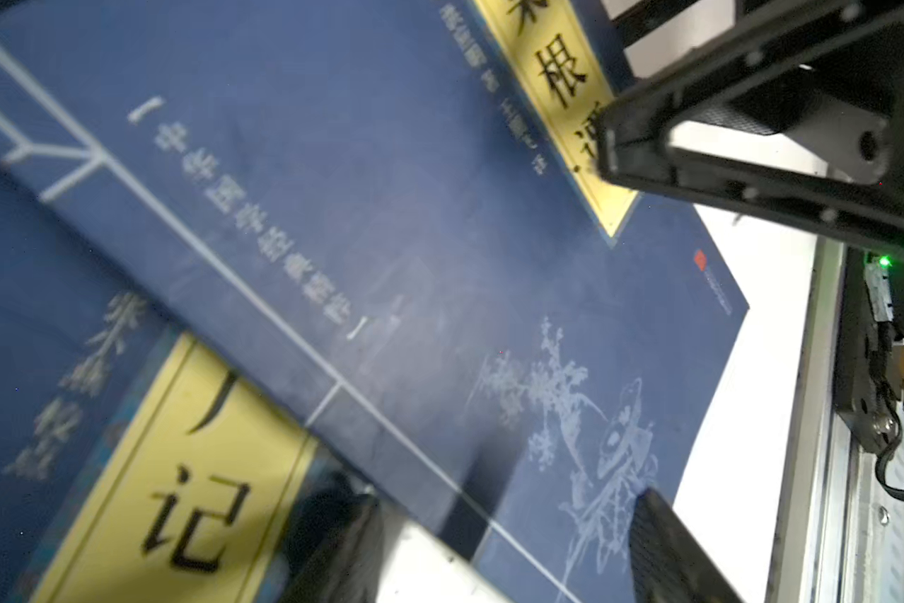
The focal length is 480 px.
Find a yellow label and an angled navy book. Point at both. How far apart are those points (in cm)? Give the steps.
Yellow label: at (152, 578), depth: about 7.4 cm
Angled navy book: at (298, 103), depth: about 8.7 cm
Gap across the image: about 7.5 cm
Depth gap = 8.7 - 7.4 = 1.3 cm
Straight-line distance = sqrt(gap across the image^2 + depth gap^2) = sqrt(7.5^2 + 1.3^2) = 7.6 cm
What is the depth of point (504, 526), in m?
0.109
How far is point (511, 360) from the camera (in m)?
0.115
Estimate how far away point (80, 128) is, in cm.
6.8
